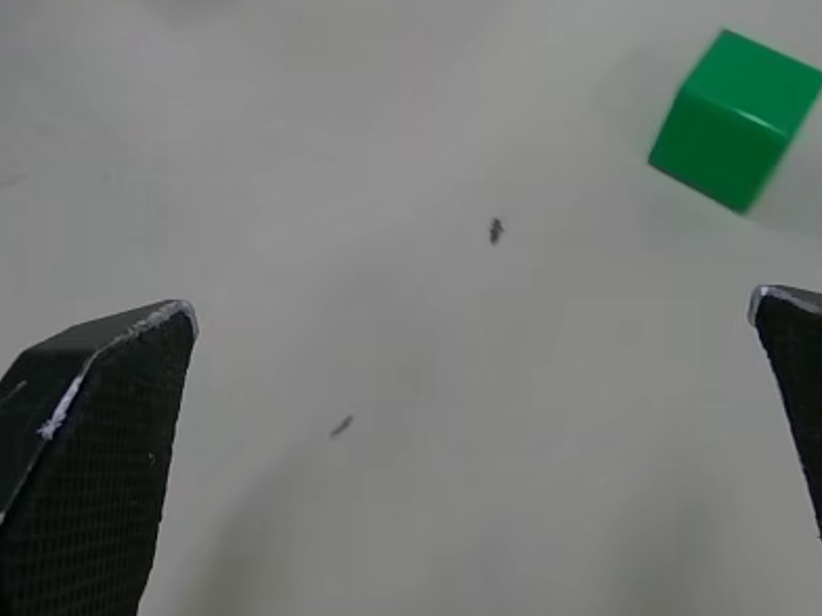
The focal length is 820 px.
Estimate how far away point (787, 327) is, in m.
0.10
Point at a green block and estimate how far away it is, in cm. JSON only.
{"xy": [734, 116], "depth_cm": 19.9}
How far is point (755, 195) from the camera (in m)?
0.21
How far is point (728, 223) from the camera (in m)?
0.21
